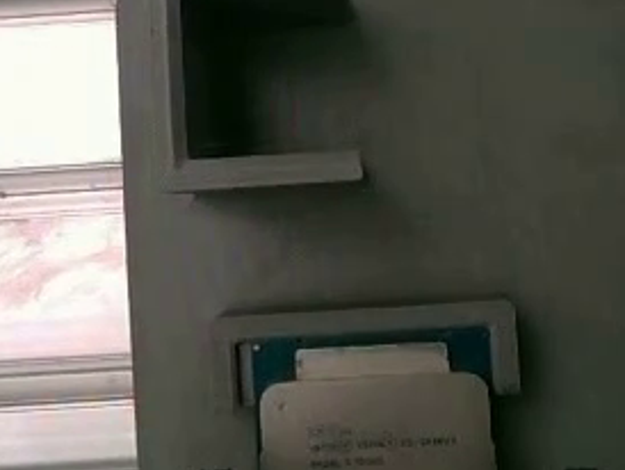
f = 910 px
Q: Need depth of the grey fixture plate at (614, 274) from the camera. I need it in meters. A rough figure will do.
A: About 0.18 meters.
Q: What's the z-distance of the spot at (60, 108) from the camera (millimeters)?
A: About 191 millimeters from the camera.
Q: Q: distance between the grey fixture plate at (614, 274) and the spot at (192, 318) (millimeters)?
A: It's about 86 millimeters.
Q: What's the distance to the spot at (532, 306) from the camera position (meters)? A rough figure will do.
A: Looks like 0.18 meters.
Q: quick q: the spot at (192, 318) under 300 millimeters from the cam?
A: yes
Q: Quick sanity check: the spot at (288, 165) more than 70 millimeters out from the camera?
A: yes
